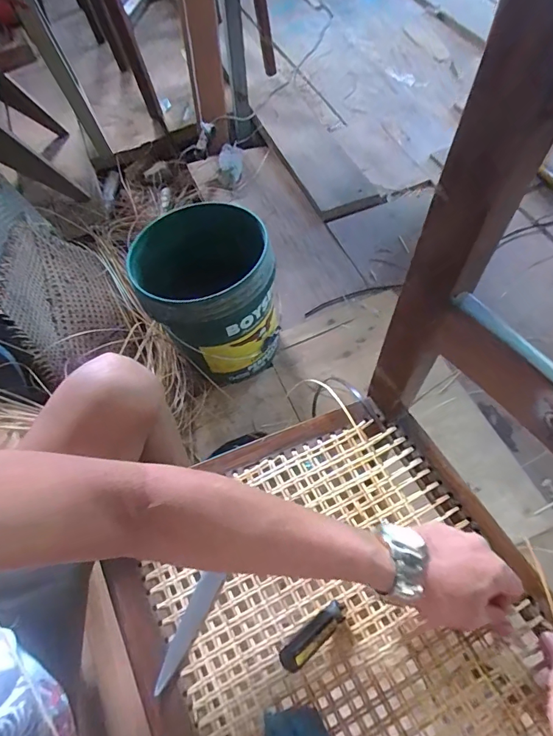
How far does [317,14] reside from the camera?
7.318 feet

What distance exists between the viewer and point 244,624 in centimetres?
42.9

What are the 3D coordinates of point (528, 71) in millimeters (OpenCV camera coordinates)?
(132, -156, 224)

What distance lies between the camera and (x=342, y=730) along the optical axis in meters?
0.386

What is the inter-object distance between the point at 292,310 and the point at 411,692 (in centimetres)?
86.6

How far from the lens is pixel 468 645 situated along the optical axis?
1.359ft

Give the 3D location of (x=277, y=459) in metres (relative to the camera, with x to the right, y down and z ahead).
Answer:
(0.001, 0.109, 0.509)

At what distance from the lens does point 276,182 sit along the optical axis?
4.707 ft

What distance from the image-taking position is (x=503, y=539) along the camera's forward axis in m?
0.461

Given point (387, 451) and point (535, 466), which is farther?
point (535, 466)

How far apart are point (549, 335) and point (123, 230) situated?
1299mm

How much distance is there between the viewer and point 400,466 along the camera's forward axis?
1.641ft

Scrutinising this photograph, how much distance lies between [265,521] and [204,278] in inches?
29.70

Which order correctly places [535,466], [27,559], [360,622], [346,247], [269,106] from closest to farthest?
[27,559] → [360,622] → [535,466] → [346,247] → [269,106]

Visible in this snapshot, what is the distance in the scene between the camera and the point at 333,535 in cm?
35.2

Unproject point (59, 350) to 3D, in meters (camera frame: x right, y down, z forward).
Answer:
(-0.458, -0.038, 0.905)

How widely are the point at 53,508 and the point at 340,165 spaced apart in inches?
56.55

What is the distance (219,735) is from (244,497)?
23.3 cm

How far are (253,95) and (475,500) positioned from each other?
1.730m

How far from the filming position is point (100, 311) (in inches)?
43.39

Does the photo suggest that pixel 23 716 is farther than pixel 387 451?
No

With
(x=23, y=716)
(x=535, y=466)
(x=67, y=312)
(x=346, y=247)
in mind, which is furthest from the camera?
(x=346, y=247)
